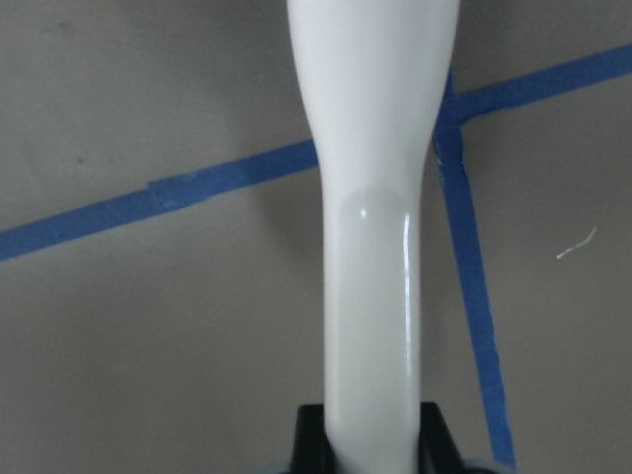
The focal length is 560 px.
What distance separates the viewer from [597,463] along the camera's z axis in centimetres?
26.0

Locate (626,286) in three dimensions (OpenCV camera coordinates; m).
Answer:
(0.126, 0.020, 0.223)

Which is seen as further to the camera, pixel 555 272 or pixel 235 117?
pixel 555 272

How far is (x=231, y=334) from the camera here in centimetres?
21.1

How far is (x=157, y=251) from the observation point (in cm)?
19.5

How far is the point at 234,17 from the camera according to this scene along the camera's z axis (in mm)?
168

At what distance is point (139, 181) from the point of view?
0.185 meters

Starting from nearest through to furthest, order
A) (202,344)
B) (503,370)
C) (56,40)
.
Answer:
(56,40) < (202,344) < (503,370)

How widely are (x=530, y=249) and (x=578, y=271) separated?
0.078 ft

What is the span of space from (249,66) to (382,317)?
0.306 ft

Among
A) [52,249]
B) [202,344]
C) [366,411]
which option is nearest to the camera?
[366,411]

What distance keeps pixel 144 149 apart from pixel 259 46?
49 millimetres

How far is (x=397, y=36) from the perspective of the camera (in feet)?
0.394

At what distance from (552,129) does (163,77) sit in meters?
0.132

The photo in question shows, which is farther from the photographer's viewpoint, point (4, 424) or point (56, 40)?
point (4, 424)

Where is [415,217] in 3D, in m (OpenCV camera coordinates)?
(0.023, -0.005, 0.130)

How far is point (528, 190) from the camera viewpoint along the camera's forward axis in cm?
20.2

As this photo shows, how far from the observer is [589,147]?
198 millimetres

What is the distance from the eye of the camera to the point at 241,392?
222mm

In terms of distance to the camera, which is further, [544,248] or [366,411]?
[544,248]

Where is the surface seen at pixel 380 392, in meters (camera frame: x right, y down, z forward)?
(0.015, 0.036, 0.128)

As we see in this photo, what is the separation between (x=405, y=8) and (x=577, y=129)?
0.106 m

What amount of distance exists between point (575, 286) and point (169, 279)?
0.516ft
